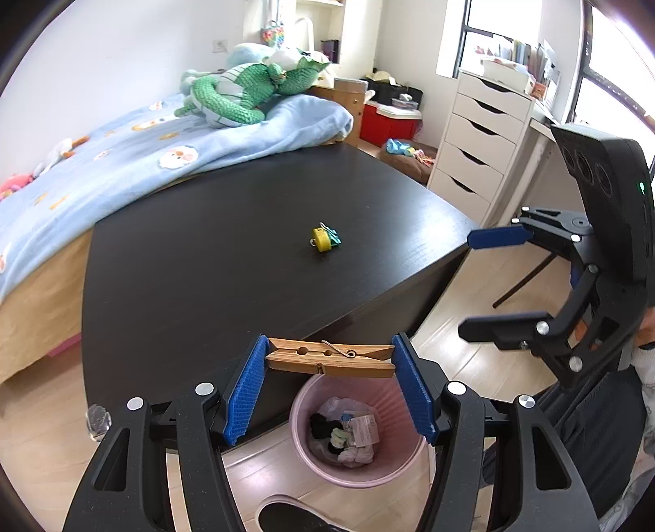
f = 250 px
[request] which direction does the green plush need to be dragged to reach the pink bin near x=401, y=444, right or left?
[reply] Right.
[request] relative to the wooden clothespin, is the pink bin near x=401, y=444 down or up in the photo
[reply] Down.
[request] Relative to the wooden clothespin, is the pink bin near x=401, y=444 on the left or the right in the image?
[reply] Right.
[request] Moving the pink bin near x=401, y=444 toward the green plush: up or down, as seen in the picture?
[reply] Up.
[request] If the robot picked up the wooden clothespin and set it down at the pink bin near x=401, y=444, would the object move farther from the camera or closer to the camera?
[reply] Farther.
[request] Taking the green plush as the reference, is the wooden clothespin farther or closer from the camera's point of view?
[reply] Closer.
